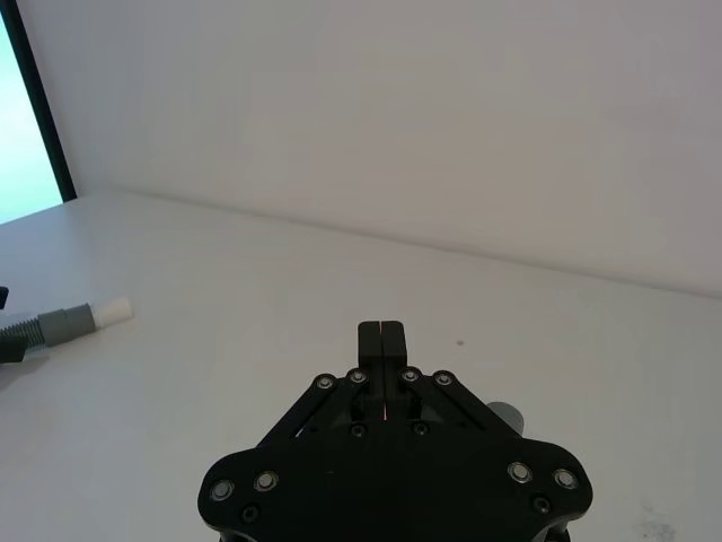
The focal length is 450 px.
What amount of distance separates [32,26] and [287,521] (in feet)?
3.041

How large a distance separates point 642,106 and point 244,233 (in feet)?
1.618

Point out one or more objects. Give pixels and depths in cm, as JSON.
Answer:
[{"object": "bright strip", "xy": [23, 102], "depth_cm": 76.5}]

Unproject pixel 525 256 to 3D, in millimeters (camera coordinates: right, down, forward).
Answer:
(195, -16, 534)

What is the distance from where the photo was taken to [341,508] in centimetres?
9.6

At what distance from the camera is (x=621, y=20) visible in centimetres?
38.9

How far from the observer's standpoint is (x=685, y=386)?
1.143 feet

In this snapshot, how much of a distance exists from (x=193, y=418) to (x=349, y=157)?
37.8cm

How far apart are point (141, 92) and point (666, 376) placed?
774mm

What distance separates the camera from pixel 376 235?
2.030 feet

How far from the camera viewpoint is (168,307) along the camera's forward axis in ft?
1.496

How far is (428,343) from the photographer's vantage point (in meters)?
0.393

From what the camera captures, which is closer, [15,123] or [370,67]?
[370,67]

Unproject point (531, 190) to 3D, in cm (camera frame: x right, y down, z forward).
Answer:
(18.6, -8.8, 48.8)

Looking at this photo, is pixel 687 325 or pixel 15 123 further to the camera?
pixel 15 123

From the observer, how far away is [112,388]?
0.351m

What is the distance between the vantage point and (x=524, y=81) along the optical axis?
44.4 centimetres

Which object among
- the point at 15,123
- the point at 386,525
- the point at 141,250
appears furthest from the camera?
the point at 15,123
